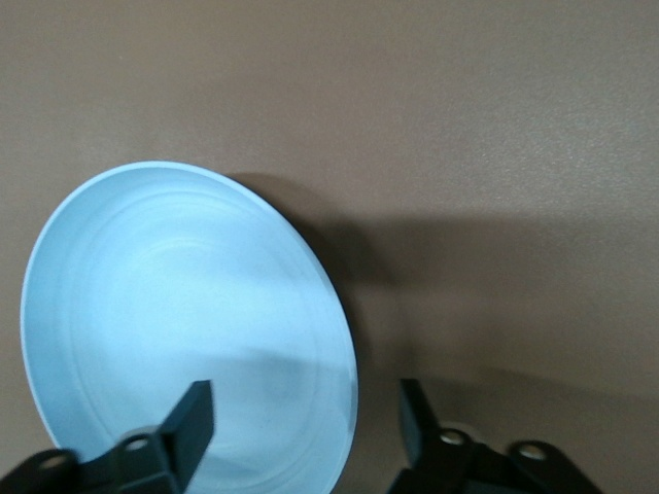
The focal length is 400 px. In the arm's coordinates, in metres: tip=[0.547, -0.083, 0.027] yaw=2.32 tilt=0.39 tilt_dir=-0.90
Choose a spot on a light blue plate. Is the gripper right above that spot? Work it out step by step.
Light blue plate: at (168, 278)
Where the gripper would land: (333, 366)
Gap right in the image: about -0.100 m
Gap up in the image: about 0.038 m
Image right, in the arm's axes = (cos(yaw), sin(yaw)) = (cos(2.32), sin(2.32)) = (-0.681, 0.732)
Image up, in the arm's axes = (-sin(yaw), cos(yaw)) = (-0.732, -0.681)
Move = gap right * image right + gap up * image up = -0.100 * (-0.681, 0.732) + 0.038 * (-0.732, -0.681) = (0.040, -0.099) m
Goal = tip + move = (0.547, -0.083) + (0.040, -0.099) = (0.587, -0.182) m
Length of the move = sqrt(0.040^2 + (-0.099)^2) = 0.107 m
Lined up (within 0.02 m)? 0.107 >= 0.02, so no
